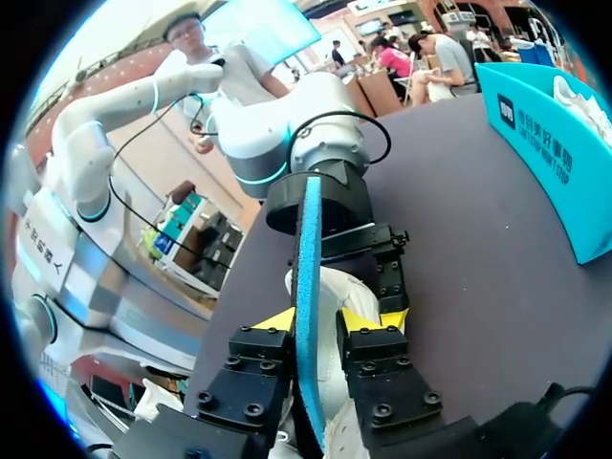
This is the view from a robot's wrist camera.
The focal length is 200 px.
Question: Is it the case that the insole located at [307, 277] is closer to the camera than pixel [249, 257]? (yes/no)
Answer: Yes

Question: What depth would a depth sensor at the camera report for pixel [193, 91]? No need to be exact.
Answer: 355 millimetres

Question: is pixel [374, 265] nearer to camera compared to pixel [298, 369]
(yes/no)
Answer: No

Question: What distance is pixel [458, 202] from the camera at? No need to be exact.
Answer: 233 millimetres

Question: Looking at this photo, what's the depth of pixel [305, 163]? No need to be exact.
Answer: 215 millimetres

Question: What distance separates pixel [314, 212] from the camera? No need to be exact.
Answer: 94 millimetres

Question: how far away is the insole located at [307, 277] from pixel [458, 202]
No need to be exact.
Answer: 258 millimetres

